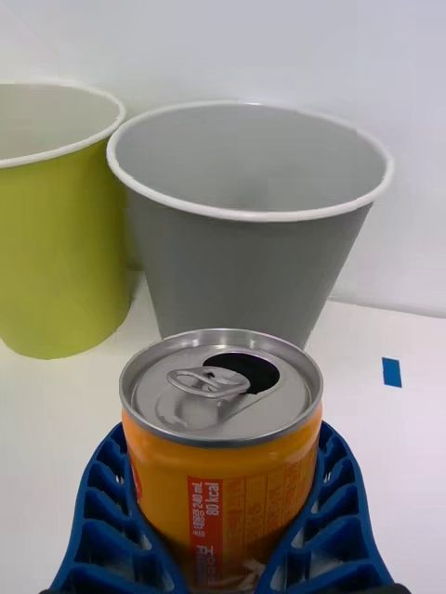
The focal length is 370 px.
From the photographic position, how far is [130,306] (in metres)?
0.466

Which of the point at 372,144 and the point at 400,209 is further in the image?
the point at 400,209

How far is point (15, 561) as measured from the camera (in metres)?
0.269

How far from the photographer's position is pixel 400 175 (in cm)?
36.1

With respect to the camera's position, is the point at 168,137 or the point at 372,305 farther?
the point at 372,305

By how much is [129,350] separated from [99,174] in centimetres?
20.1

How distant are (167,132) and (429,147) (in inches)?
9.54

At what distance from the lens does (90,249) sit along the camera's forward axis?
32.5 cm

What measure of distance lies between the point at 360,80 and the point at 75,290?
0.315m

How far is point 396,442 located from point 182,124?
35.9cm

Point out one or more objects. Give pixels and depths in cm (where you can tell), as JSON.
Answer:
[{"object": "gray bin", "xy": [246, 224], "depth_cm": 20.0}, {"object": "can", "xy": [224, 436]}]

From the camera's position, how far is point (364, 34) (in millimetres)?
288

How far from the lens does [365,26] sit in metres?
0.284

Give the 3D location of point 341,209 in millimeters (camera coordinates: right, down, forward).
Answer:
(69, -52, 207)

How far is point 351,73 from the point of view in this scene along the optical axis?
308mm

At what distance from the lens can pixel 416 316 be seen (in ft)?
1.541

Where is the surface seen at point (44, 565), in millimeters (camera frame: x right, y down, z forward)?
(-130, 197, 268)
